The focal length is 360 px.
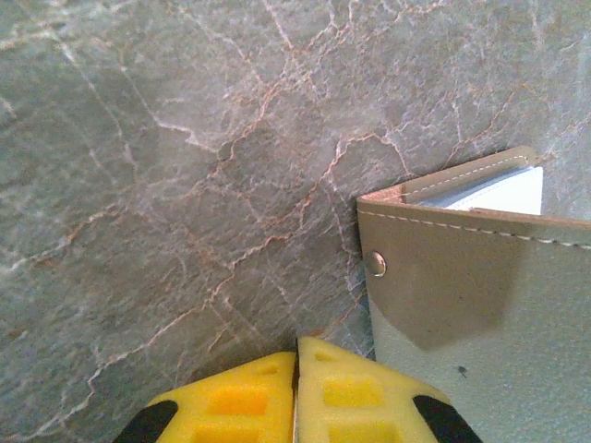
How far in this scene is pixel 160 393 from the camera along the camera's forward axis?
0.08 m

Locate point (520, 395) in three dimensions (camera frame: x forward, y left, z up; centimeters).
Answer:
(6.6, -4.2, -3.2)

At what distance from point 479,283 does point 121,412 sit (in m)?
0.08

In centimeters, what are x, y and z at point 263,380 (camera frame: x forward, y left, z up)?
(7.1, 0.5, -3.1)

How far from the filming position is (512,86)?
0.12 m

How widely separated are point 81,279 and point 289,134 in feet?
0.17

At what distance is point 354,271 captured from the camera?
3.87 inches

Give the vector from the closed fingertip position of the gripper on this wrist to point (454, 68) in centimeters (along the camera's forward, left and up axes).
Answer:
(0.7, -4.5, 7.8)

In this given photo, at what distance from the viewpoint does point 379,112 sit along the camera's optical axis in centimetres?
9.1

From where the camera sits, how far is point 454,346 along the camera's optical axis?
0.08 m

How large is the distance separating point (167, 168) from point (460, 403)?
0.08 metres

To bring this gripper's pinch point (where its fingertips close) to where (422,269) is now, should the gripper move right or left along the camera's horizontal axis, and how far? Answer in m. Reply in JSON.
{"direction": "right", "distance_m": 0.027}

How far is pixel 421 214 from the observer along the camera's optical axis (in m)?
0.07

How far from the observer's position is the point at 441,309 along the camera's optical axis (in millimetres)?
75

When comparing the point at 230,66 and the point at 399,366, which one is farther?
the point at 399,366

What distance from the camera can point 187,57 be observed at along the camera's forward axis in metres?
0.07

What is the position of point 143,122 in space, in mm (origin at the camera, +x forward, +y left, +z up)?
(65, 27, 18)

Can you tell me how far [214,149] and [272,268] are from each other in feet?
0.10

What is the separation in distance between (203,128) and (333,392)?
57 mm

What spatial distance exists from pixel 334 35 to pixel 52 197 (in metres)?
0.07

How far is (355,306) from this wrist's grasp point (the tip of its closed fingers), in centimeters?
2.1

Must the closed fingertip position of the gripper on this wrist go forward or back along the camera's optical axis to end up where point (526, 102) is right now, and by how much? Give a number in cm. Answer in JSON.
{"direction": "forward", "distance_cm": 2.7}

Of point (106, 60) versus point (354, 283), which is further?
point (354, 283)

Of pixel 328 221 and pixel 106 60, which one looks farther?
pixel 328 221

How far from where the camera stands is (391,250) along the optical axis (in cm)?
8.3
